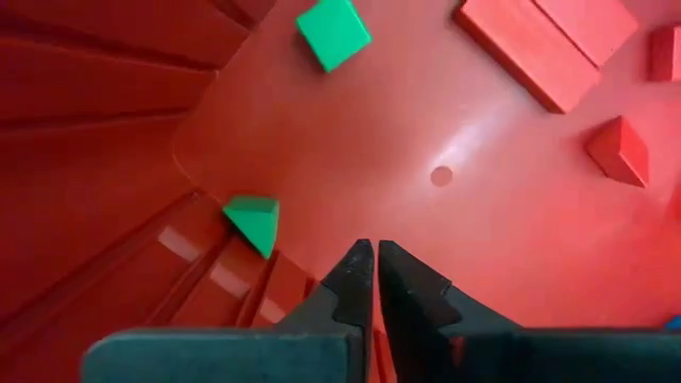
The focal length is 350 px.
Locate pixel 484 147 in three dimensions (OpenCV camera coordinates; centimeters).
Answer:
(9.4, -3.2, 22.9)

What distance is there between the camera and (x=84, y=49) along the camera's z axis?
0.110 metres

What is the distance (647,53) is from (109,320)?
12.65 inches

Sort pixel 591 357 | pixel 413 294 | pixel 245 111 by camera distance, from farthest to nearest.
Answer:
pixel 245 111 → pixel 413 294 → pixel 591 357

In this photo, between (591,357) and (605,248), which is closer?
(591,357)

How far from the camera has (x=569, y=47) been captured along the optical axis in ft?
0.648

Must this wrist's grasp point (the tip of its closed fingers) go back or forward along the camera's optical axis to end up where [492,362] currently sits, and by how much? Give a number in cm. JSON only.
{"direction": "back", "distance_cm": 7.1}

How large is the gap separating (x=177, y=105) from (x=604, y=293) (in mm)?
322

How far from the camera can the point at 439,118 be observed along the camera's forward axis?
223 mm

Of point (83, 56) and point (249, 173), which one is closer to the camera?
point (83, 56)

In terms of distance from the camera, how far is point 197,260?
0.177 m

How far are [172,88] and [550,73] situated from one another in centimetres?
21.3

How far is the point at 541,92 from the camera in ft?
0.686

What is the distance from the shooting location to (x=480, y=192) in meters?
0.236

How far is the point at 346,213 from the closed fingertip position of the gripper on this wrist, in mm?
129

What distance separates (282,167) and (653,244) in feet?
0.892

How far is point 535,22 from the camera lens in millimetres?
193

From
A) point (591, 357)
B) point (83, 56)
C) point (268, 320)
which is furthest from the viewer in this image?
point (268, 320)

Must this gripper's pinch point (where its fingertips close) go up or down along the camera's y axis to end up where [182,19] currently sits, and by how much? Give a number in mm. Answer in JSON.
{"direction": "up", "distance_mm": 91}

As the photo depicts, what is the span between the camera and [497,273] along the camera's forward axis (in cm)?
25.2

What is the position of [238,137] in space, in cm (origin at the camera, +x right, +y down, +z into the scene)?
(-6.8, -3.7, 22.3)

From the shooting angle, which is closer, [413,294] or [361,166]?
[413,294]

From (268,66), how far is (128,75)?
3.54 inches

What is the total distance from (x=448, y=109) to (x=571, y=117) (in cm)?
8.2

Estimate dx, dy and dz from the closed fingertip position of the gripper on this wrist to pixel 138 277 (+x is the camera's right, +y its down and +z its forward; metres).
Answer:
(-0.098, 0.016, 0.037)

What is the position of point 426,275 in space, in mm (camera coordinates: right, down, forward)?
(19, 18, 79)

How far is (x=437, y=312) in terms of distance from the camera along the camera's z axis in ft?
0.204
